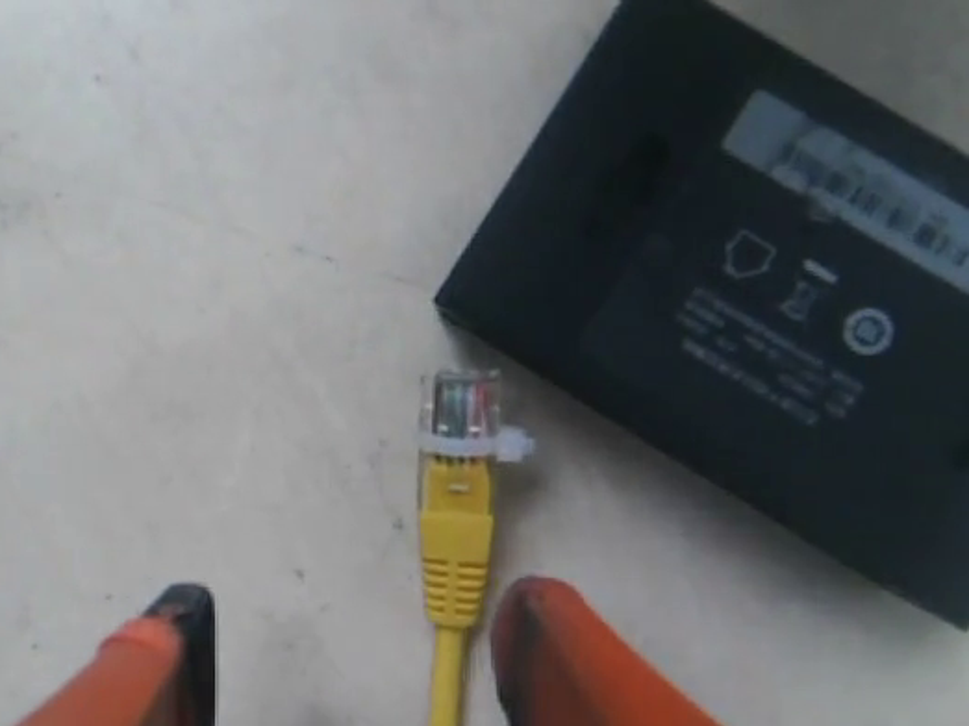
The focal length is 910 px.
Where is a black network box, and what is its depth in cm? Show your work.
Position in the image: (723, 245)
Edge pixels: (697, 469), (910, 124)
Size in the image = √((910 − 697)² + (469 − 124)²) = 405 px
Actual size ≈ 5.1 cm
Depth = focal length × actual size ÷ size in the image = 910 × 5.1 ÷ 405 = 11.5 cm
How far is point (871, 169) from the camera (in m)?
0.117
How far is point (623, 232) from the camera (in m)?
0.121
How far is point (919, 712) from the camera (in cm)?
14.2
